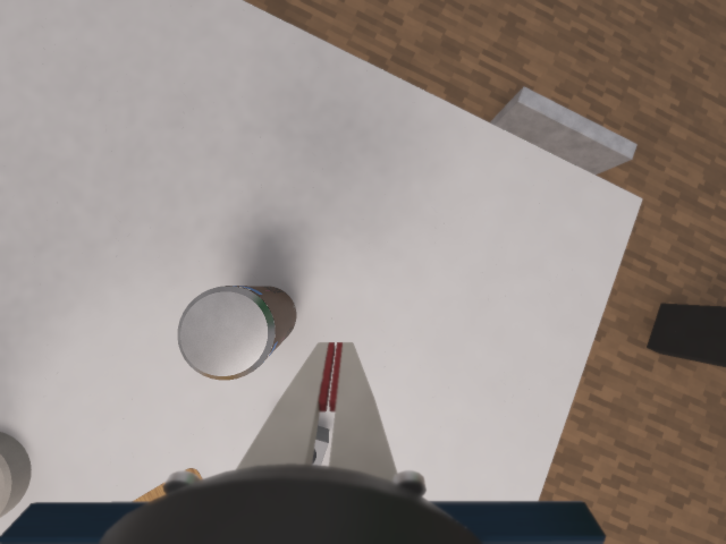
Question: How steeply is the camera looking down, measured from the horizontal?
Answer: 84 deg

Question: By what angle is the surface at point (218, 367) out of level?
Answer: 0 deg

